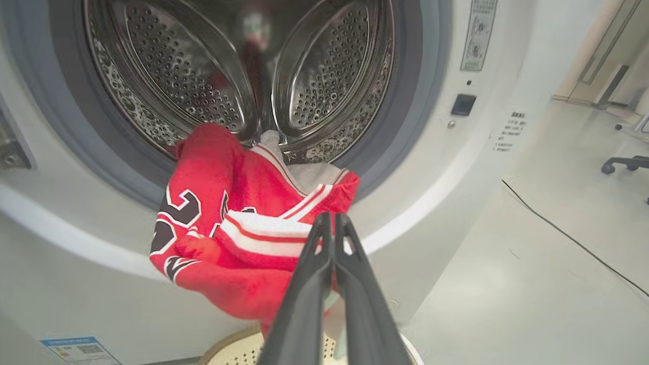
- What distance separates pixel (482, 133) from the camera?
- 25.7 cm
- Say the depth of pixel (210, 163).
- 22.8 cm
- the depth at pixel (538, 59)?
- 21.4 cm
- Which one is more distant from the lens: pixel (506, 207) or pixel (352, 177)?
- pixel (506, 207)
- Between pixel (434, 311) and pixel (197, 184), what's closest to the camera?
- pixel (197, 184)
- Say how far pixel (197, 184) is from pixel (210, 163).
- 2.6 cm
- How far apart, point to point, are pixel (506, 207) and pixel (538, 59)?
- 86.1 cm
